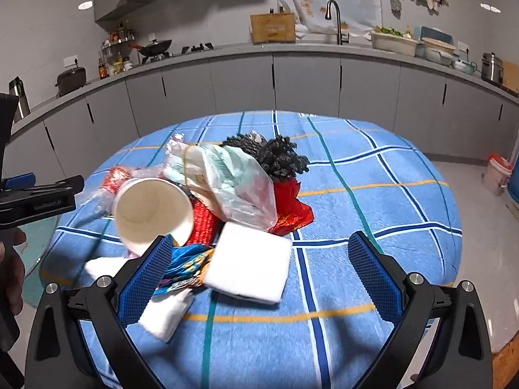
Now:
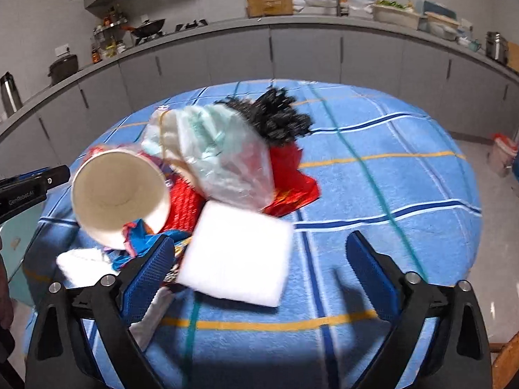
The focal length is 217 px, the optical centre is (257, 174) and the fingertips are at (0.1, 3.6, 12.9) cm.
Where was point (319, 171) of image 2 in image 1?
[314, 199]
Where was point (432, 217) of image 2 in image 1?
[408, 237]
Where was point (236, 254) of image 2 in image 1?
[248, 262]
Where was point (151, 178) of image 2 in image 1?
[179, 201]
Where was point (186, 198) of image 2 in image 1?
[205, 218]
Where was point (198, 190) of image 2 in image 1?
[216, 213]
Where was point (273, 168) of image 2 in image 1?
[276, 197]
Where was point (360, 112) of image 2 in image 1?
[352, 146]
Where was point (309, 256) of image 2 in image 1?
[303, 267]
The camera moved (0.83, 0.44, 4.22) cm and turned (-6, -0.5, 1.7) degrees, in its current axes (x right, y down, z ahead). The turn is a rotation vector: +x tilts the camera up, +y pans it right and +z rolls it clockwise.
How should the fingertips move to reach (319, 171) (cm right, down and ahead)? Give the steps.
In image 1: (314, 199)
Lens distortion: small
With the camera's turn undone = (314, 199) rotated by (6, 0.5, -1.7) degrees = (316, 174)
Shift in x = 316 - 319 = -3 px, too small to triangulate
Estimated depth ≈ 21.1 cm
Right of the camera ≈ 6.3 cm
Down from the camera ≈ -0.3 cm
From the fingertips = (right, down, depth) - fingertips = (6.3, -0.3, 21.1) - (0.1, 3.6, 12.9) = (6.2, -3.9, 8.2) cm
Is that point where the fingertips would close? no
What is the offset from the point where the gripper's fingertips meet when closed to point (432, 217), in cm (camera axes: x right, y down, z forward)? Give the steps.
In image 1: (408, 237)
Lens distortion: too large to triangulate
Estimated depth ≈ 13.9 cm
Right of the camera ≈ 15.1 cm
Down from the camera ≈ 3.7 cm
From the fingertips = (right, down, depth) - fingertips = (15.1, 3.7, 13.9) - (0.1, 3.6, 12.9) = (15.0, 0.1, 1.0) cm
Is that point where the fingertips would close? no
